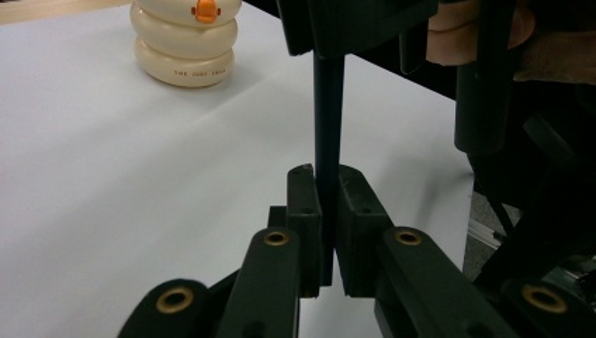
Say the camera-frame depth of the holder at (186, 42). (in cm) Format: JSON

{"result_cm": 27.6}

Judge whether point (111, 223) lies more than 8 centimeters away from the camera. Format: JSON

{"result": true}

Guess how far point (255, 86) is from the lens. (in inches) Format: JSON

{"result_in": 13.9}

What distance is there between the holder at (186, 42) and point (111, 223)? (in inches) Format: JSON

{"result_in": 6.7}

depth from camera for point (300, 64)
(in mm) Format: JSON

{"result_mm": 421}

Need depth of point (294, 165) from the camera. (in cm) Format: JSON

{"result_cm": 28.0}

